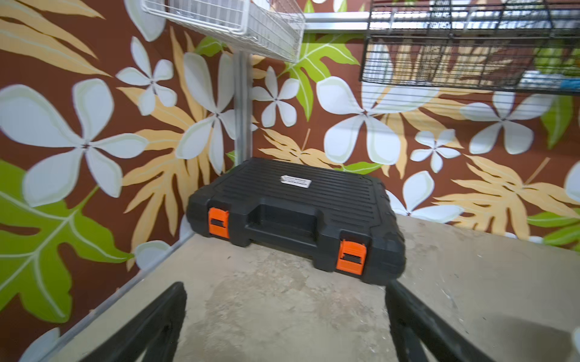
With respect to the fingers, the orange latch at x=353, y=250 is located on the right.
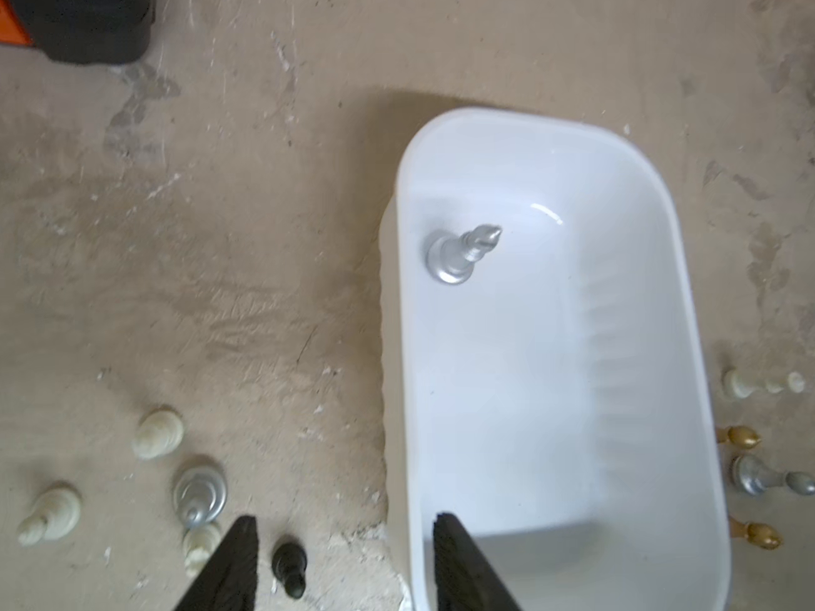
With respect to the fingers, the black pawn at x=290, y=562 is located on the left.
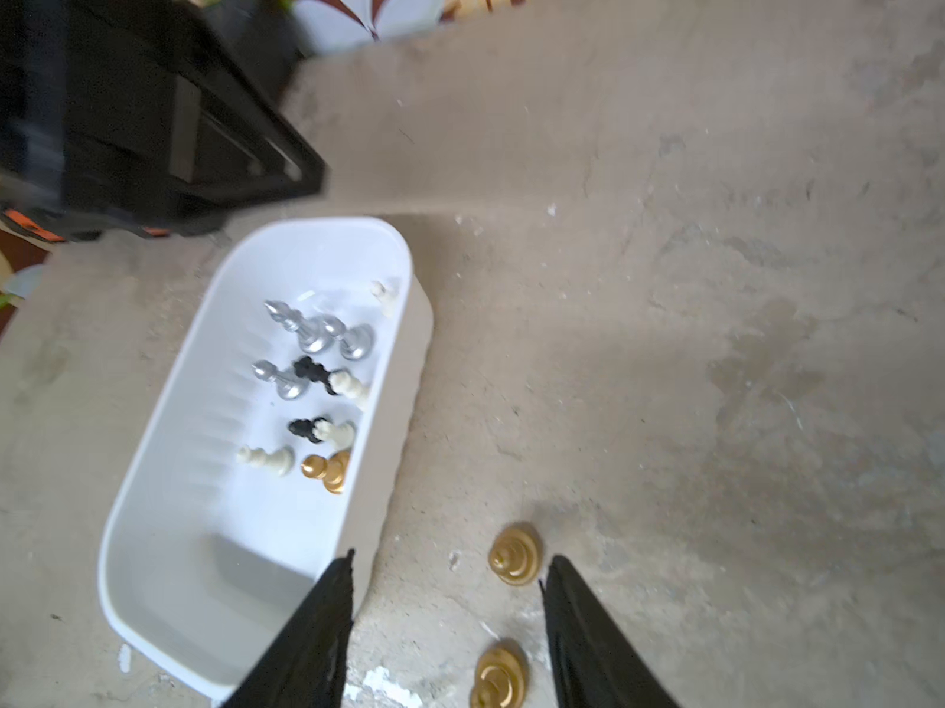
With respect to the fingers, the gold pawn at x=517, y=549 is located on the right.
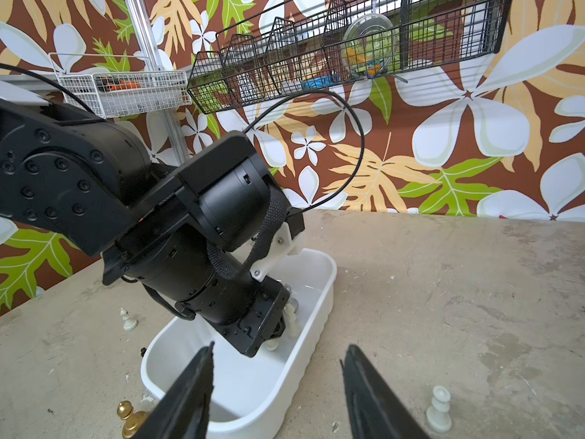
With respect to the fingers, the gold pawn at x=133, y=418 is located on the left.
